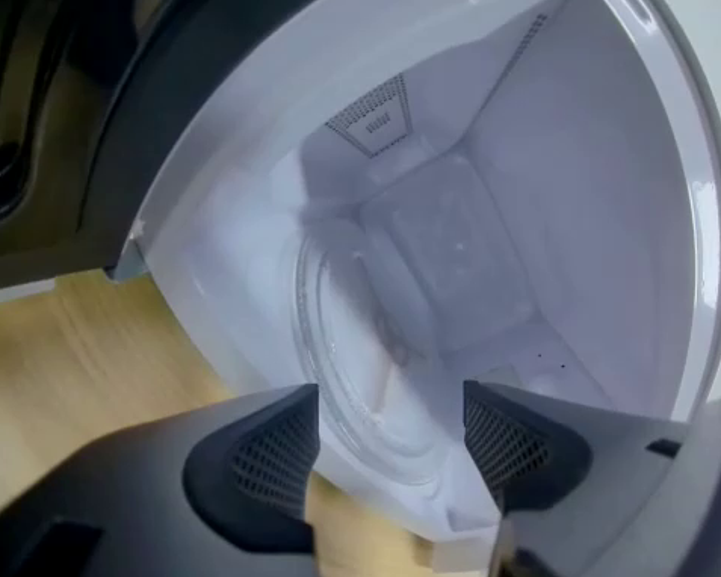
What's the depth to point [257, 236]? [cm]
12.1 cm.
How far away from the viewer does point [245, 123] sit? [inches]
2.1 in.
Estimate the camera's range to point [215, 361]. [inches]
3.8 in.
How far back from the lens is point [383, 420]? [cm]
15.2 cm.
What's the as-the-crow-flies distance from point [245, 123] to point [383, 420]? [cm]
17.9 cm.
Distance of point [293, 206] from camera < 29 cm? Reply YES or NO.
YES.
